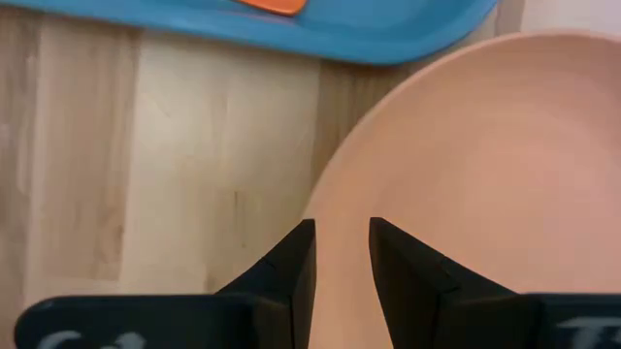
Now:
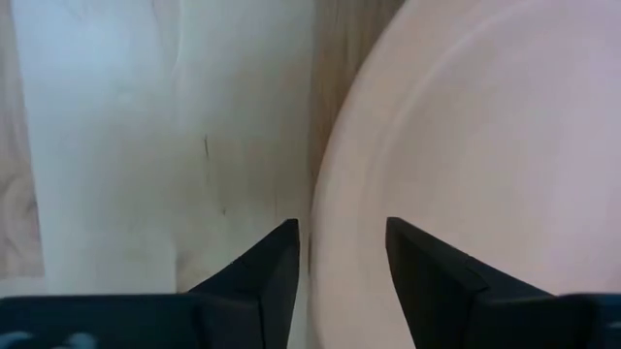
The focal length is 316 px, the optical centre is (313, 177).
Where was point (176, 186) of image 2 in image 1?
[213, 225]
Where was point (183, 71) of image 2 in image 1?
[226, 147]
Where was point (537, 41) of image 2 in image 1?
[490, 130]
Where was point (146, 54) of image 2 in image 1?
[204, 137]
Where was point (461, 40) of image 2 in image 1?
[424, 129]
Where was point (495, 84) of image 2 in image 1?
[458, 162]
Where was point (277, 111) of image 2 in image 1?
[287, 176]
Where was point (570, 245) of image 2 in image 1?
hidden
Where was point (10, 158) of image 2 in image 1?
[115, 198]
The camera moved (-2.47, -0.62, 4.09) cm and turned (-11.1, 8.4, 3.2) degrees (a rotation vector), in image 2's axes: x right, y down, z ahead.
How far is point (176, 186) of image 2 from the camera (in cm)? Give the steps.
In image 1: (213, 225)
Lens distortion: small
Without the rotation = (213, 225) rotated by (11.1, -8.4, -3.2) degrees = (162, 171)
Shift in y = 171 - 186 = -15 px
Pixels from centre = 171 - 177 = -6 px
Depth = (focal length * move down - pixels from centre * move ahead) / shift = (316 * (-0.62) - (-6) * 4.09) / (-15) = (-195.92 - (-24.54)) / (-15) = -171.38 / (-15) = 11.4 cm
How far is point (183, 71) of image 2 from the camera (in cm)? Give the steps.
In image 1: (226, 147)
Lens distortion: small
Without the rotation = (226, 147) rotated by (11.1, -8.4, -3.2) degrees = (166, 87)
Shift in x = 166 - 183 = -17 px
Pixels from centre = 166 - 313 = -147 px
Depth = (focal length * move right - pixels from centre * move ahead) / shift = (316 * (-2.47) - (-147) * 4.09) / (-17) = (-780.52 - (-601.23)) / (-17) = -179.29 / (-17) = 10.5 cm
